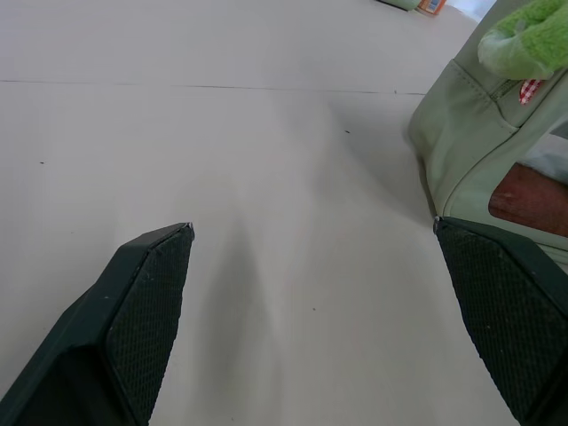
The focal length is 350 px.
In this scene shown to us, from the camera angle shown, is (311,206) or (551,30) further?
(311,206)

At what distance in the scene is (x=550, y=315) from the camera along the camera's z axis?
60 mm

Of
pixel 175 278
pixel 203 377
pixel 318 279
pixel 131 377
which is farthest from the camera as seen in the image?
pixel 318 279

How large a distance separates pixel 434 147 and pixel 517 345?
198 millimetres

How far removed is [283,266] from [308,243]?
0.077ft

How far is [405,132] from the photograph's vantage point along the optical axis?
31.0 centimetres

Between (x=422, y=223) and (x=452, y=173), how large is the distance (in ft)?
0.127

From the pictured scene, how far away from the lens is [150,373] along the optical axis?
0.226ft

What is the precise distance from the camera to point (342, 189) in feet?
0.772

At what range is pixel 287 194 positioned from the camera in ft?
0.706

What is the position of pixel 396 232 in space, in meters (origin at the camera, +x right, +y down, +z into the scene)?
(0.072, 0.013, 0.226)

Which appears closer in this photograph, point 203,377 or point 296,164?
point 203,377

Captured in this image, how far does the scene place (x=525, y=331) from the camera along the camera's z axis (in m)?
0.065

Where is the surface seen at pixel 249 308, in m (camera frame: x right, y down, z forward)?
(-0.016, 0.042, 0.155)

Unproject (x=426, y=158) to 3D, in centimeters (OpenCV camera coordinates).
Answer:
(10.3, -4.0, 25.5)

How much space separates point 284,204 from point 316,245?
32 mm

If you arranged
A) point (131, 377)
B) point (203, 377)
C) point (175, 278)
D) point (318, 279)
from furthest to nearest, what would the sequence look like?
point (318, 279) > point (203, 377) > point (175, 278) > point (131, 377)

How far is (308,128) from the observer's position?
0.896 ft

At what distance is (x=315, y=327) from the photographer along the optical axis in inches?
6.25

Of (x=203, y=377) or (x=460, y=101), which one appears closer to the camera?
(x=203, y=377)

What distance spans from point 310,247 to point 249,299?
0.050 metres

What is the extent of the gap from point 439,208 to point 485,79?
0.082 meters

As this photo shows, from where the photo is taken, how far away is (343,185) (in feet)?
0.783
